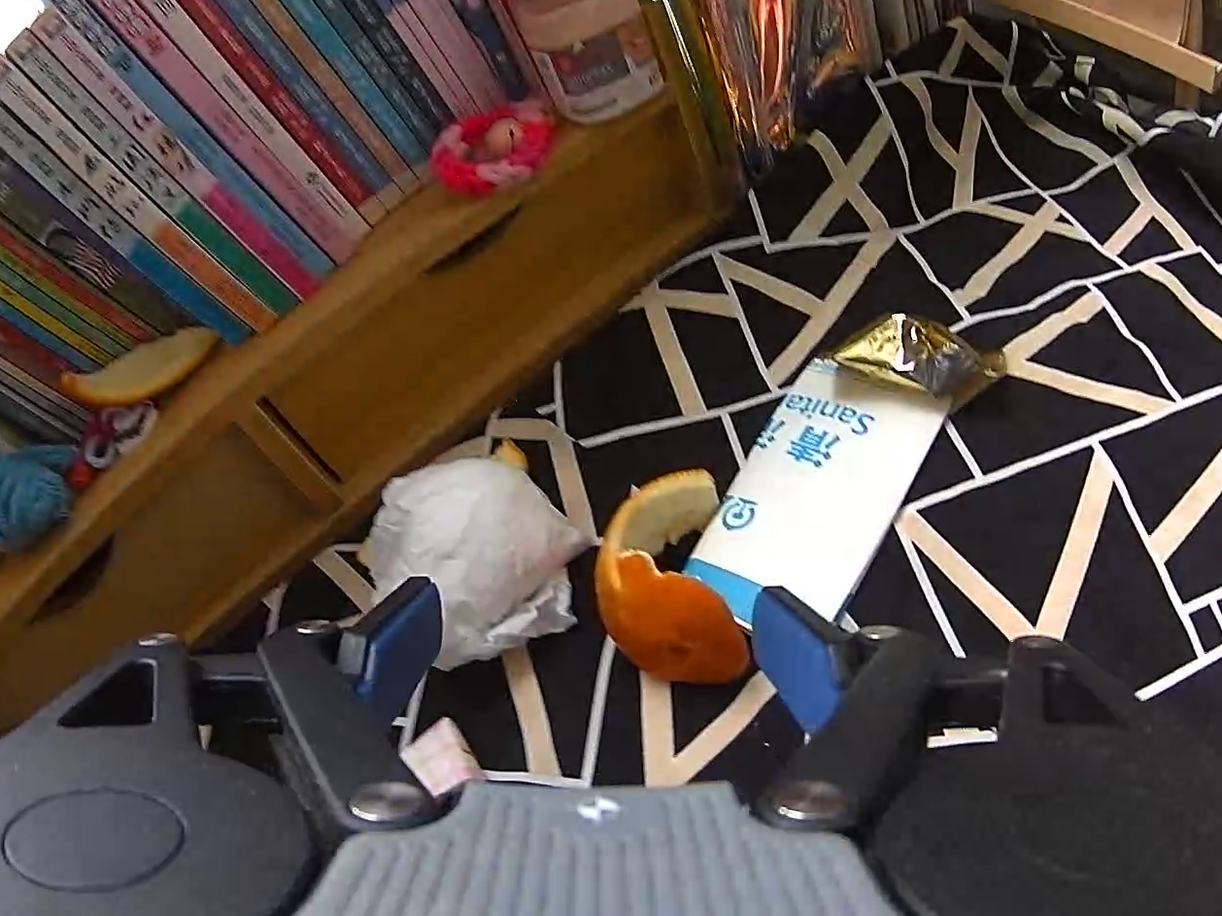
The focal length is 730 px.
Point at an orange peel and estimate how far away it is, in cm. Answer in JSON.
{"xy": [670, 622], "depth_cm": 19.3}
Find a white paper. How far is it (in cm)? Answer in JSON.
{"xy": [816, 494], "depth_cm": 23.0}
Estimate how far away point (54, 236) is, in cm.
23.8
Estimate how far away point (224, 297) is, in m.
0.257
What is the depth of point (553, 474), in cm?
27.8
